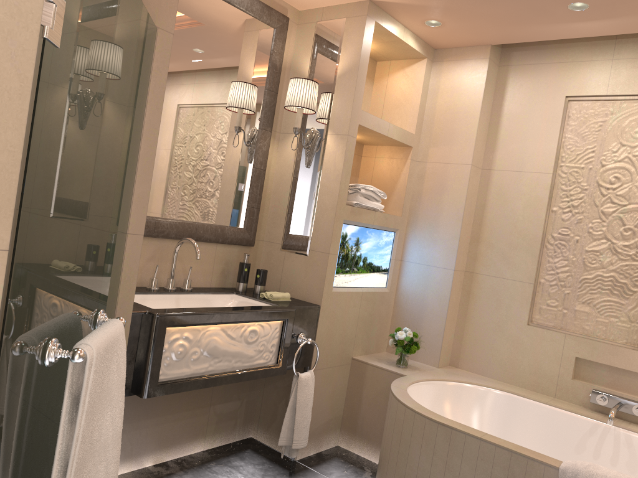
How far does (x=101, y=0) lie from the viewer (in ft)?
8.40

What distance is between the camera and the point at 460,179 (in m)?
3.34

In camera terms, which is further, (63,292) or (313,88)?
(313,88)

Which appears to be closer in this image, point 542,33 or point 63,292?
point 63,292

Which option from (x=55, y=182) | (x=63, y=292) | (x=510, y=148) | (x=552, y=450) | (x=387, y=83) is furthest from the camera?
(x=387, y=83)

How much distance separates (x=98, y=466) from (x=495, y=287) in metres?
2.54

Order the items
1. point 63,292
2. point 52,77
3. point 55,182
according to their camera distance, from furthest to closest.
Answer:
point 52,77 > point 55,182 > point 63,292

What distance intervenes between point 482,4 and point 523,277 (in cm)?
151

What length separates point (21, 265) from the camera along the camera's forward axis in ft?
7.64

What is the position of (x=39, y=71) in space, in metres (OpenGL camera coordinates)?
(-0.77, 0.46, -1.53)

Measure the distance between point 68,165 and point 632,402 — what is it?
9.62ft

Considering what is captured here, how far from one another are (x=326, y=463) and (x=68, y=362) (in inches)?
62.6

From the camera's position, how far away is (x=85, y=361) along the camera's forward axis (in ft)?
4.13

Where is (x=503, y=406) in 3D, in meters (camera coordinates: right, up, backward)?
(1.01, -0.92, -3.04)

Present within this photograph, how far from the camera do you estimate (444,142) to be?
11.2 feet

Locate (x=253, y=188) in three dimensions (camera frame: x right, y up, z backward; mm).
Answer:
(-364, 281, -3093)

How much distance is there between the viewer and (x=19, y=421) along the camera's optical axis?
201 centimetres

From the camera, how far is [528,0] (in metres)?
2.64

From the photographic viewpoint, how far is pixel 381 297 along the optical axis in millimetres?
3430

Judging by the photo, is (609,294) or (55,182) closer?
(55,182)

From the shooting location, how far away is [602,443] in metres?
2.72

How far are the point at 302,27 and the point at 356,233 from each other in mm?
1236

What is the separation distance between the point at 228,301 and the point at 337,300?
601 mm
